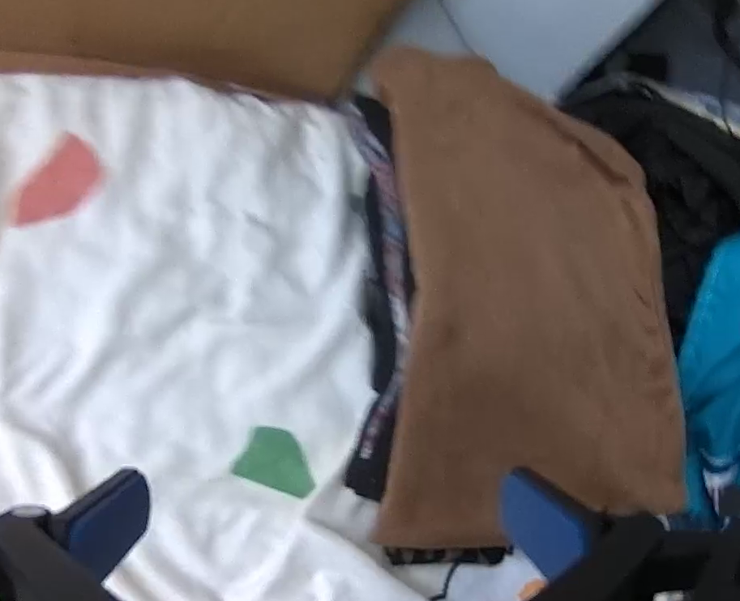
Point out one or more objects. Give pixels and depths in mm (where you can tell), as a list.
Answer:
- dark patterned folded garment (386, 283)
- cream printed bedsheet (136, 283): 365 mm

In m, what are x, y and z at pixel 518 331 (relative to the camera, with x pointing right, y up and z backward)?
(0.098, -0.020, -0.386)

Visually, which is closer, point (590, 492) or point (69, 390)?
point (69, 390)

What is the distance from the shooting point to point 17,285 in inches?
12.90

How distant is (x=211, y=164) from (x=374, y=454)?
0.763 ft

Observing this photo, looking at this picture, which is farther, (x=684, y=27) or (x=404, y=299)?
(x=684, y=27)

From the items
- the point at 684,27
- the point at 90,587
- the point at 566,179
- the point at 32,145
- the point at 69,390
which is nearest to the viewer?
the point at 90,587

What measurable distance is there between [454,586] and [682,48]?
670 millimetres

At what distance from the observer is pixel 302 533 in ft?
1.113

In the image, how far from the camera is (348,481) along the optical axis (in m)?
0.358

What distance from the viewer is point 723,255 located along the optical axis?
0.441m

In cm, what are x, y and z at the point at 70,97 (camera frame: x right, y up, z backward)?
(-22.4, 15.7, -39.6)

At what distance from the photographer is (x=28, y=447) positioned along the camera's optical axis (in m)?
0.294

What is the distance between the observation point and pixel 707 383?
461 mm

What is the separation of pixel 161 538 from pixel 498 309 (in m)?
0.250

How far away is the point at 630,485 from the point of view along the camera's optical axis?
0.395 metres

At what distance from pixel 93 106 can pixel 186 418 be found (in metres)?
0.247

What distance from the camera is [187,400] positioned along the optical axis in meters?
0.348
